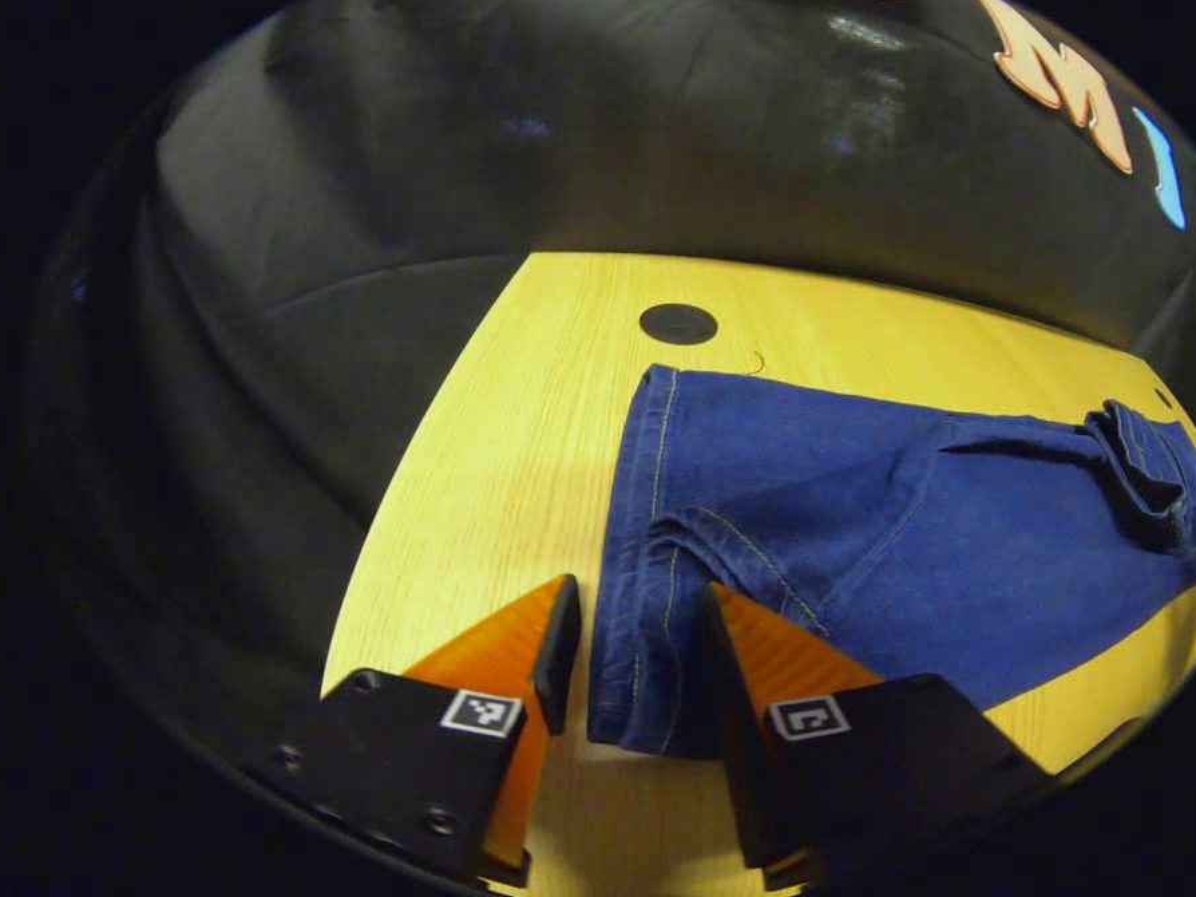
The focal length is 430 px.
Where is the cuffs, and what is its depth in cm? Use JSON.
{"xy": [638, 562], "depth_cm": 14.4}
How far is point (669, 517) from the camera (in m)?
0.158
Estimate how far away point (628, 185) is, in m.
0.315
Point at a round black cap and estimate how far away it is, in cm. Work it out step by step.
Pixel: (678, 324)
Edges: (640, 324), (717, 324)
Size in pixels = 717 - 640 = 77 px
Actual size: about 5.4 cm
Depth = focal length * actual size / size in pixels = 430 * 5.4 / 77 = 30.2 cm
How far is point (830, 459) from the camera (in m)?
0.186
